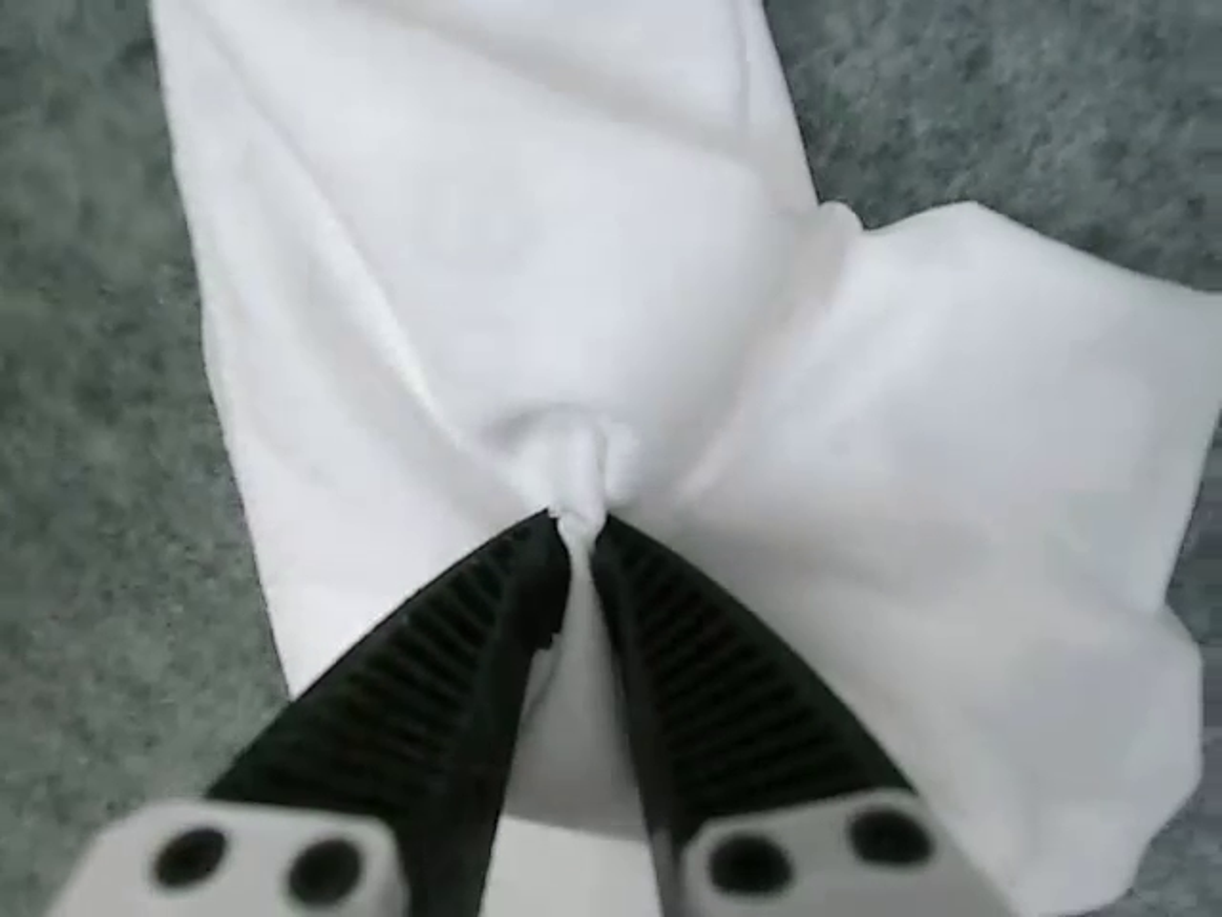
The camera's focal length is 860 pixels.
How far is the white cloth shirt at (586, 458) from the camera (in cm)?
13.9
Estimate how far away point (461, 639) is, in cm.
10.5
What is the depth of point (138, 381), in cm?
14.5
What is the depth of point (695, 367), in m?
0.13
